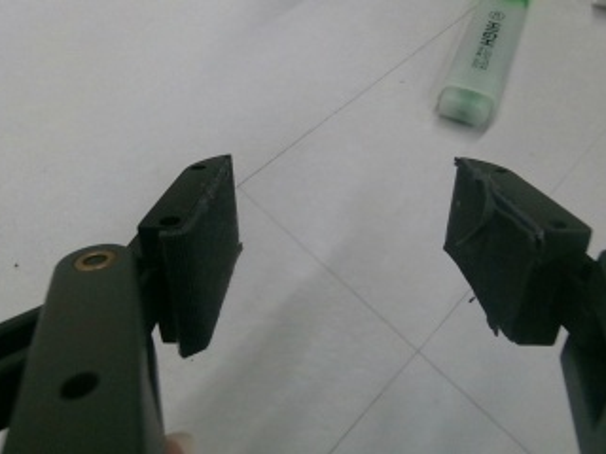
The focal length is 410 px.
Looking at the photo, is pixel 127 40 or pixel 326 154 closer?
pixel 326 154

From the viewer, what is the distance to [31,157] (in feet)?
0.58

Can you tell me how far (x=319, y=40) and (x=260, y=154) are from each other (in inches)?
3.08

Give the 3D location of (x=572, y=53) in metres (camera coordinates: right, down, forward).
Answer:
(0.136, -0.087, 0.201)

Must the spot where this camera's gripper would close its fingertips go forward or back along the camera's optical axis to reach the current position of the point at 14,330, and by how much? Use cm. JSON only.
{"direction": "back", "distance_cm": 3.6}

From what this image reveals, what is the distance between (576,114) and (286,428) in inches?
7.10

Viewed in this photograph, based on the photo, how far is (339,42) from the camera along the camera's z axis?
209 mm

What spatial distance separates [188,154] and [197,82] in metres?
0.04

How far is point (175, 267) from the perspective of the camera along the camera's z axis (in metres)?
0.08

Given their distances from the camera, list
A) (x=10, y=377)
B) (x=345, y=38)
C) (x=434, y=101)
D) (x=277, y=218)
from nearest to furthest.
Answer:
1. (x=10, y=377)
2. (x=277, y=218)
3. (x=434, y=101)
4. (x=345, y=38)

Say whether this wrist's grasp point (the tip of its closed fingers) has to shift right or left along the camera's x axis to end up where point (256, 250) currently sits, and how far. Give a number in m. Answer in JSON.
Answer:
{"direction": "left", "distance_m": 0.025}

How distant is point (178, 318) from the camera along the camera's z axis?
8.2cm

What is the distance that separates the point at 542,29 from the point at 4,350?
0.844 feet

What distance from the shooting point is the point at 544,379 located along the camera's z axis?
127mm

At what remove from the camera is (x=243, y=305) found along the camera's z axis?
0.469 ft

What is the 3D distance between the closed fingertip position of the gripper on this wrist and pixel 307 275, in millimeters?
46

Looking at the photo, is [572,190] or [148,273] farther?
[572,190]

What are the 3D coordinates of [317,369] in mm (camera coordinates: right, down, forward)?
(5, 46, 132)

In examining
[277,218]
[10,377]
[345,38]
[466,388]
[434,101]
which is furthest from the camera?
[345,38]

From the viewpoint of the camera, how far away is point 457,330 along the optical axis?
0.14m

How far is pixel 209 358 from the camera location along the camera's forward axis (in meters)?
0.14

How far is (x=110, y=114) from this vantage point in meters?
0.19

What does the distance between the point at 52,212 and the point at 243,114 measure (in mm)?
88

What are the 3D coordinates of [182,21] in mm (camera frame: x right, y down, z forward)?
(-64, -110, 220)

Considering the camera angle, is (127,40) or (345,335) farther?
(127,40)

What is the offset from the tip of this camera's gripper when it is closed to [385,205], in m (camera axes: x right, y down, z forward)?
(0.024, -0.004, 0.054)

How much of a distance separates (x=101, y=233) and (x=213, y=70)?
95 millimetres
